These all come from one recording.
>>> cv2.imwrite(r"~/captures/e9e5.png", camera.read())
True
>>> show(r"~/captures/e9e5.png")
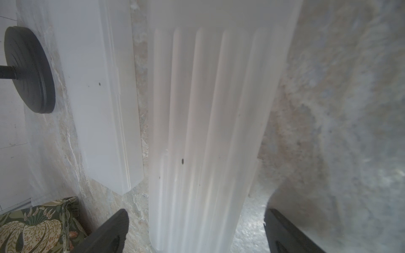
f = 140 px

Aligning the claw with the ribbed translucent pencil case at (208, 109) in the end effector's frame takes 0.007m right and 0.057m up.
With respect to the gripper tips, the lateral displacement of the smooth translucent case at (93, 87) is 0.097m left.
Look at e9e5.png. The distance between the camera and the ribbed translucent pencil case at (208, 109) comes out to 0.098m.
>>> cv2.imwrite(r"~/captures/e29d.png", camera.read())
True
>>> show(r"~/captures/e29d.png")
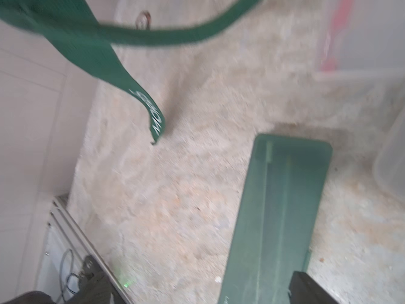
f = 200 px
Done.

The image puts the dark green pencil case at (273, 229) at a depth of 0.199m.
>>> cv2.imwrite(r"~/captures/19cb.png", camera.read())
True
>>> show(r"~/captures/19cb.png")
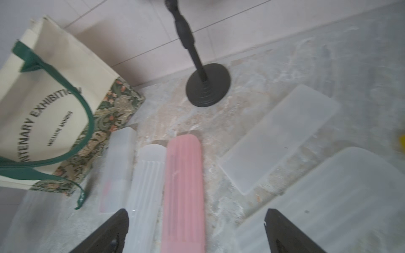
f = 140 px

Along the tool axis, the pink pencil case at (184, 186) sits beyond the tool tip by 0.139m.
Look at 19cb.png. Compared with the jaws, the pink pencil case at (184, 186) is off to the left.
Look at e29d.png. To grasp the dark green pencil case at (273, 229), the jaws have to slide right.
